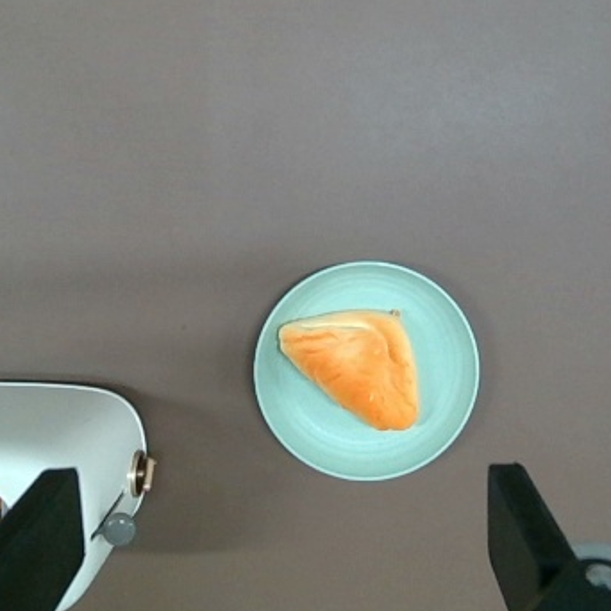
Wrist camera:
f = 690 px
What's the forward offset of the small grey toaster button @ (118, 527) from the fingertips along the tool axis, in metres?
0.331 metres
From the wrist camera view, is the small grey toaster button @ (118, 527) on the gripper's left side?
yes
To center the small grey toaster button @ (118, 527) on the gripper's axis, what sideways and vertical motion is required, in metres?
left 0.153 metres and down 0.217 metres
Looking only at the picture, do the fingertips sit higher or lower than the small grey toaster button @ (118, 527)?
higher
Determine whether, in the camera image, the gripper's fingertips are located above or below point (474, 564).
above
